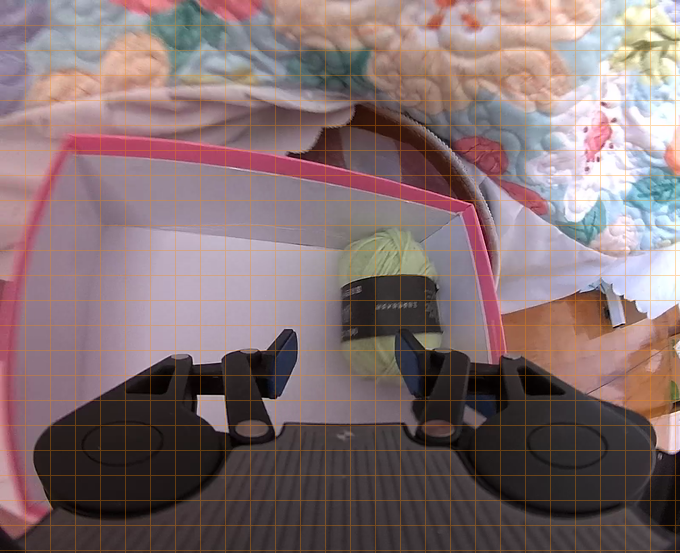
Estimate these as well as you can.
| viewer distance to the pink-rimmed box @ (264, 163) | 17.1 centimeters |
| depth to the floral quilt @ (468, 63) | 12.9 centimeters |
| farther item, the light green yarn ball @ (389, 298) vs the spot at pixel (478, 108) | the light green yarn ball @ (389, 298) |
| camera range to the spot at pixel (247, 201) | 20.4 centimeters |
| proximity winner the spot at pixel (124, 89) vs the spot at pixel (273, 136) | the spot at pixel (124, 89) |
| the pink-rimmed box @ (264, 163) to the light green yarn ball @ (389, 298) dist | 12.0 centimeters |
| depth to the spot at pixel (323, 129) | 27.3 centimeters |
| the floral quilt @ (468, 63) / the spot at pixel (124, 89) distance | 20.7 centimeters |
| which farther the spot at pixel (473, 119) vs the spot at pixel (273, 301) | the spot at pixel (273, 301) |
